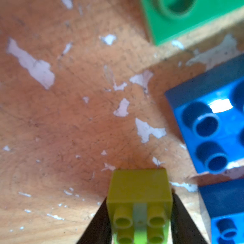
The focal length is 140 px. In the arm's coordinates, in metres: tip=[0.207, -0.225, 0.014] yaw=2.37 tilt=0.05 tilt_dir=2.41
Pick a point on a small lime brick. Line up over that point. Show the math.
Small lime brick: at (138, 188)
Going straight down, the gripper lands at: (141, 202)
Gap right in the image ~ -0.002 m
Gap up in the image ~ 0.025 m
Image right, in the arm's axes = (cos(yaw), sin(yaw)) = (cos(2.37), sin(2.37)) = (-0.717, 0.697)
Image up, in the arm's axes = (-sin(yaw), cos(yaw)) = (-0.697, -0.717)
Move = gap right * image right + gap up * image up = -0.002 * (-0.717, 0.697) + 0.025 * (-0.697, -0.717) = (-0.016, -0.019) m
Goal = tip + move = (0.207, -0.225) + (-0.016, -0.019) = (0.191, -0.244) m
Distance to move = sqrt((-0.016)**2 + (-0.019)**2) = 0.025 m
Lined up to begin with (within 0.02 m)? 0.025 >= 0.02, so no
